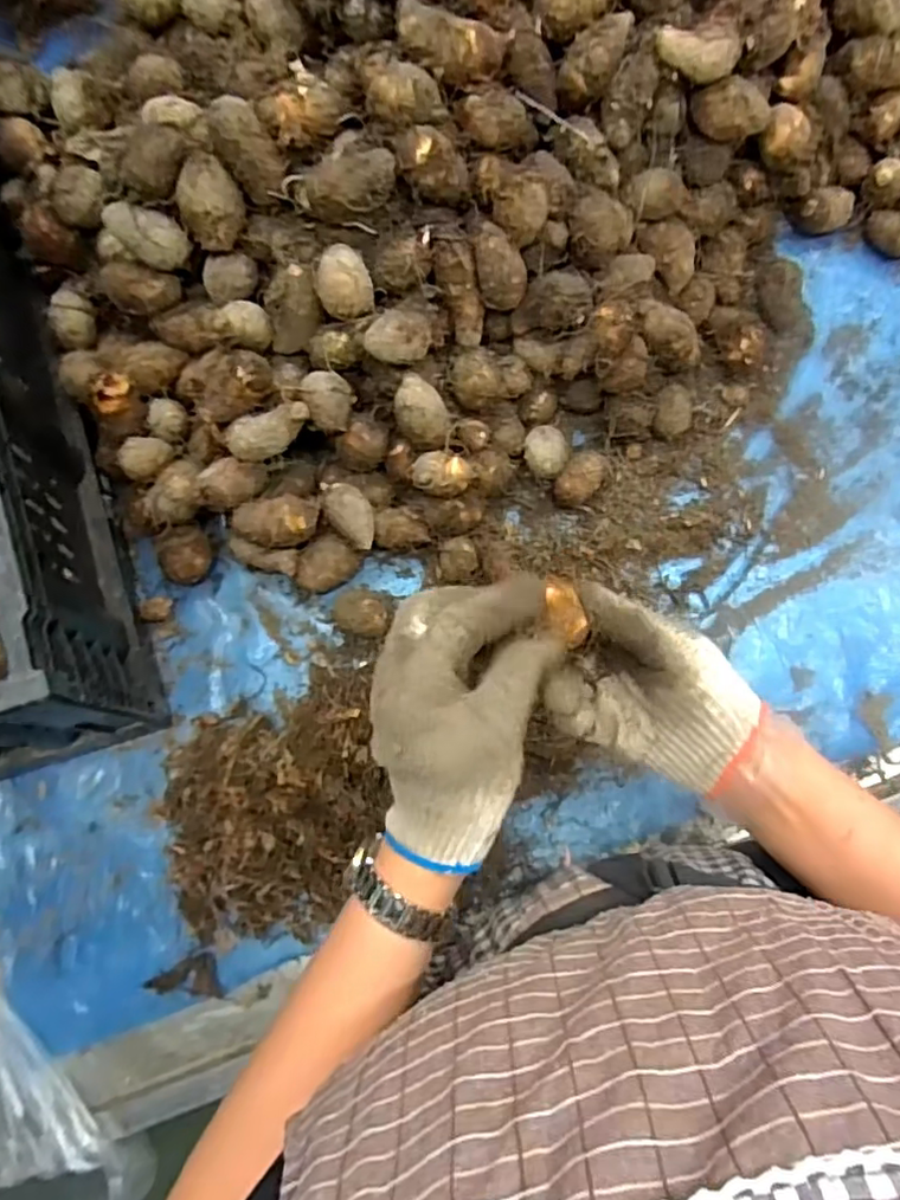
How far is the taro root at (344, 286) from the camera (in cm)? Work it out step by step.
Endpoints: (343, 243), (343, 321)
Real span ≈ 5.5 cm
Span in the image = 321 - 243 = 78 px
Focal length ≈ 700 px
Depth = focal length × real span / span in the image = 700 × 5.5 / 78 = 49.4 cm
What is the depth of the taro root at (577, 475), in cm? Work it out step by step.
Endpoints: (600, 453), (563, 506)
Real span ≈ 5.2 cm
Span in the image = √((600 - 563)² + (506 - 453)²) = 65 px
Depth = focal length × real span / span in the image = 700 × 5.2 / 65 = 56.0 cm
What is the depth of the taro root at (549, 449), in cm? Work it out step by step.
Endpoints: (546, 424), (546, 480)
Real span ≈ 4.5 cm
Span in the image = 480 - 424 = 56 px
Depth = focal length × real span / span in the image = 700 × 4.5 / 56 = 56.2 cm
